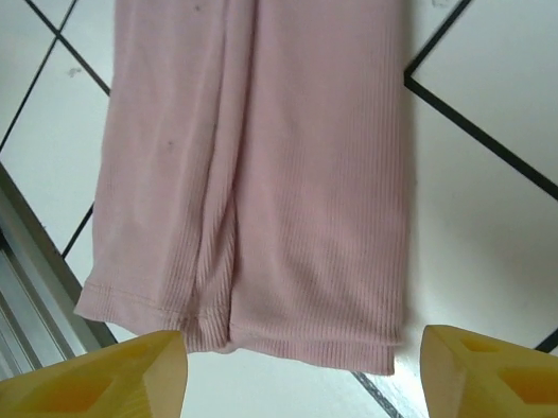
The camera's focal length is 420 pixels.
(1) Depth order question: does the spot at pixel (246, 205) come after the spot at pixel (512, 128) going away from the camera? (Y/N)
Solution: Y
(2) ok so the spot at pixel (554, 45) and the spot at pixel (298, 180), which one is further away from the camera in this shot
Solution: the spot at pixel (298, 180)
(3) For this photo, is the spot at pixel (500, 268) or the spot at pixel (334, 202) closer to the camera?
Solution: the spot at pixel (500, 268)
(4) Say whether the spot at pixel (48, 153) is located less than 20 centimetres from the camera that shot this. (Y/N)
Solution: N
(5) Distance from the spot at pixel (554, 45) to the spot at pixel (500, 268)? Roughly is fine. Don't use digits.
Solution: eight centimetres
